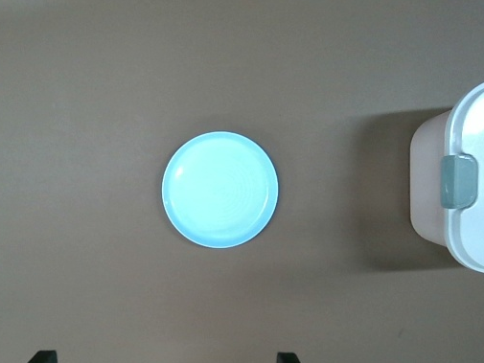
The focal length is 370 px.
Could a parallel gripper set to 0.4 m close around the empty light blue plate?
Yes.
how far away is the white lidded box from the camera in this shot
Tell me briefly.
Approximately 0.445 m.
Depth reading at the empty light blue plate? Tell me briefly.
Close to 0.606 m.
